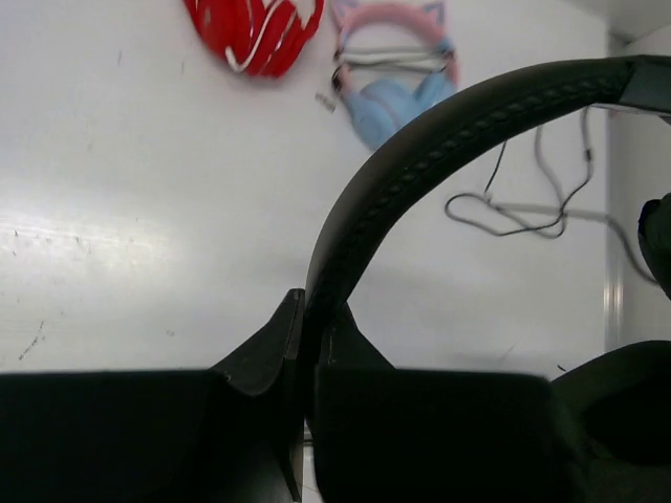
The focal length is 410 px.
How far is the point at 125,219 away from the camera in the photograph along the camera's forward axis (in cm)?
43.1

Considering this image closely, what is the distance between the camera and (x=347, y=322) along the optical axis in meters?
0.111

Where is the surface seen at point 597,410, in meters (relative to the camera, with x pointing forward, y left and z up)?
(0.175, -0.112, -0.066)

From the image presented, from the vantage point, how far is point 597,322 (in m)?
0.704

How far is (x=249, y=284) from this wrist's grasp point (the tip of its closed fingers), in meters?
0.341

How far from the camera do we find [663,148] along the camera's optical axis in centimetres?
73.6

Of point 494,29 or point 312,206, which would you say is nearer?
point 312,206

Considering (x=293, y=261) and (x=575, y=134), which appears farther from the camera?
(x=575, y=134)

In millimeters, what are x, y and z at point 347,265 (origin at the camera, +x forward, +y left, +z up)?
(104, -3, -3)

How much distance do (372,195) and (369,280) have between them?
1.452ft

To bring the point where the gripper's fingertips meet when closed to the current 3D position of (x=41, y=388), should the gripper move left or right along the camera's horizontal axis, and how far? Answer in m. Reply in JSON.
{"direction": "left", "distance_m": 0.018}

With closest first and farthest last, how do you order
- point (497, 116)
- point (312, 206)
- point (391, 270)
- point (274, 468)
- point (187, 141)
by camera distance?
point (274, 468) < point (497, 116) < point (187, 141) < point (312, 206) < point (391, 270)

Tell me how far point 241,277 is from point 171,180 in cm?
13.1

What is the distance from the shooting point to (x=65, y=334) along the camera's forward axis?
404mm

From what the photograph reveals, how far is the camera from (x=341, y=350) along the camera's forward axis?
9.1 cm

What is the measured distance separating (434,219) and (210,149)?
314 mm

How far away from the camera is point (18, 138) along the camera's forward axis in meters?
0.398

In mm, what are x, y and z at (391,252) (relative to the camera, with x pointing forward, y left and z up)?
(554, -75, 4)

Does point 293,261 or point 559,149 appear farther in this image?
point 559,149

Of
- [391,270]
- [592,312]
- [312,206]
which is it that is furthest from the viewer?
[592,312]

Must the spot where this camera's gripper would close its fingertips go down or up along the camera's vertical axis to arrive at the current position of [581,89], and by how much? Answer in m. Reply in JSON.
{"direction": "up", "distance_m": 0.054}

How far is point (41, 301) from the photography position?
0.398 m

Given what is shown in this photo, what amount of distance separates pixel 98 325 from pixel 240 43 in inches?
12.84

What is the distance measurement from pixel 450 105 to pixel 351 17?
50.3 cm

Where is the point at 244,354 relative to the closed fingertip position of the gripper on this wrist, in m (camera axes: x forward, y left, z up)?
(-0.061, 0.014, -0.005)

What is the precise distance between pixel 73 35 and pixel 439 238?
495 millimetres

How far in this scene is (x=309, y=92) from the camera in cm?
52.2
